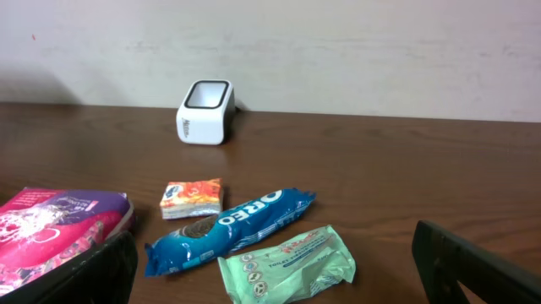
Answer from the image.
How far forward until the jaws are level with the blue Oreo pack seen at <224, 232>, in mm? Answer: Roughly 149 mm.
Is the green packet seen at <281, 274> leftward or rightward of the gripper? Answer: From what I can see, right.
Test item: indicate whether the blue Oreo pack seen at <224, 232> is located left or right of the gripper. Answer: Going by the photo, left.
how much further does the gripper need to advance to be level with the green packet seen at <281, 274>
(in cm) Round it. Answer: I'd say 10 cm.
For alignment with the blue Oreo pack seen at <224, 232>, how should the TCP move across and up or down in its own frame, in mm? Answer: Move the gripper 46 mm left and 122 mm down.
